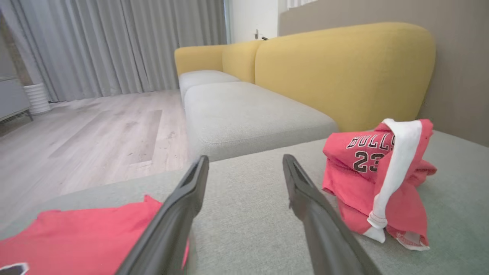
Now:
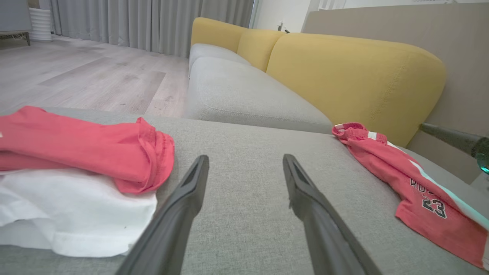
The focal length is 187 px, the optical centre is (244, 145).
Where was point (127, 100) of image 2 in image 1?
[133, 149]
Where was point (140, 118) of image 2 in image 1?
[146, 193]
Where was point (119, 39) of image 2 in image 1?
[111, 89]
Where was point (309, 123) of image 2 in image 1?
[311, 129]
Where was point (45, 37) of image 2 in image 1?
[44, 109]
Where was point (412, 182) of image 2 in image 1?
moved
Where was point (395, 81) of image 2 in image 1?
[384, 63]
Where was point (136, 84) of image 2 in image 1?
[137, 129]
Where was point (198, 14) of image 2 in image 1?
[177, 44]
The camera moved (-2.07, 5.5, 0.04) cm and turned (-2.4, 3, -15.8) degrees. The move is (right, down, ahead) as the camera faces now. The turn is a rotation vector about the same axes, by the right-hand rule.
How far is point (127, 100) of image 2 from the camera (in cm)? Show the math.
Same point in image 1: (133, 149)
Lens distortion: small
Corrected for the turn = (133, 149) rotated by (2.4, -3, 15.8) degrees = (123, 108)
Shift in y = 108 − 100 = 8 px, too small to triangulate
Depth by eye ≈ 124.3 cm
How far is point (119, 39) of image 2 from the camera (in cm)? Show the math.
Same point in image 1: (111, 89)
Lens distortion: small
Corrected for the turn = (111, 89) rotated by (2.4, -3, 15.8) degrees = (116, 40)
Shift in x = 116 − 119 = -3 px, too small to triangulate
Depth by eye ≈ 287.6 cm
